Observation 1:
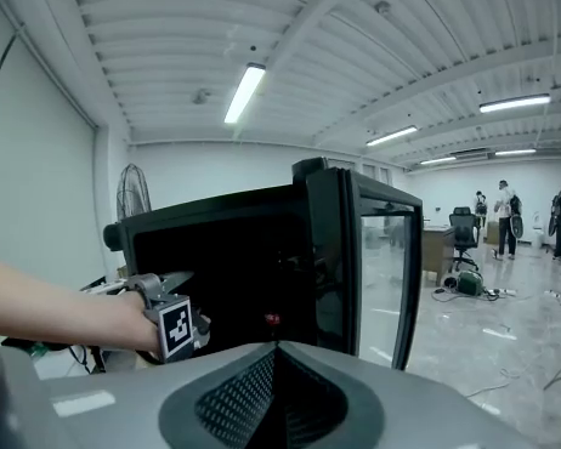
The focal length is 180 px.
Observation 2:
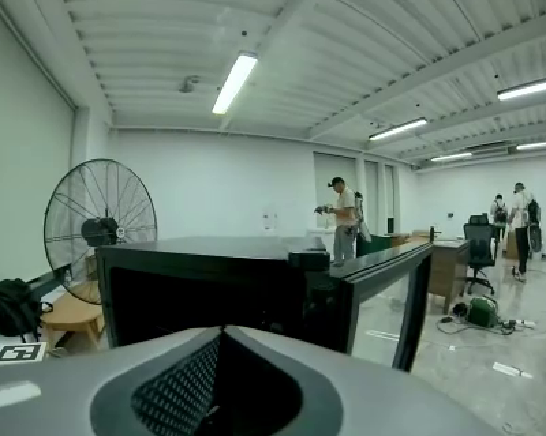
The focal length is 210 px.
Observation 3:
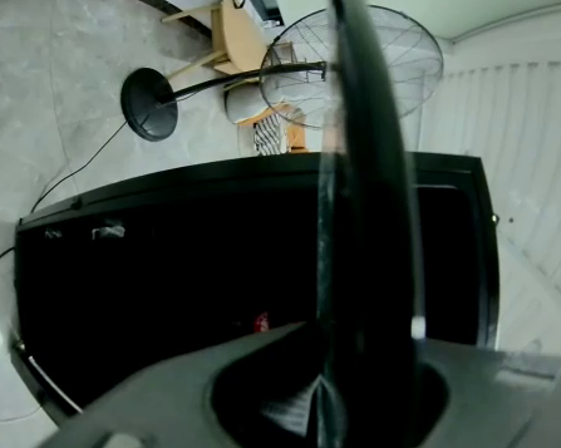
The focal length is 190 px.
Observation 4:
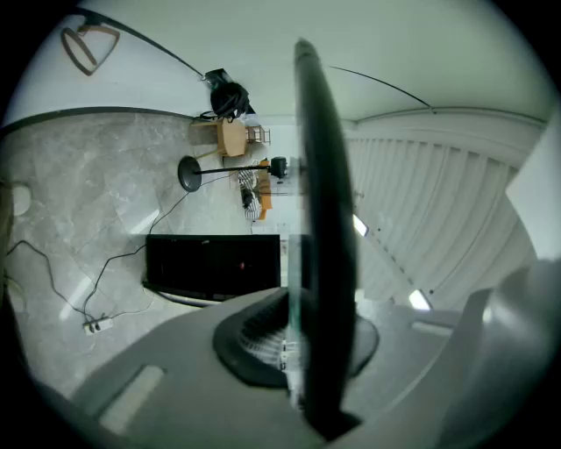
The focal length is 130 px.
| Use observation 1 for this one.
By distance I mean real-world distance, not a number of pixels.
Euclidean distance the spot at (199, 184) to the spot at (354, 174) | 3.88 metres |
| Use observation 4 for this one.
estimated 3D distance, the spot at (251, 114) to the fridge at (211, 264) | 2.92 metres |
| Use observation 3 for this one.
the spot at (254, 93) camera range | 1.66 metres |
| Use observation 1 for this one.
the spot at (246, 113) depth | 3.07 metres |
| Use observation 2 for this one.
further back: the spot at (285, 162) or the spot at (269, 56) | The spot at (285, 162) |
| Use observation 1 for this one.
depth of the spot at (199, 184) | 3.56 metres |
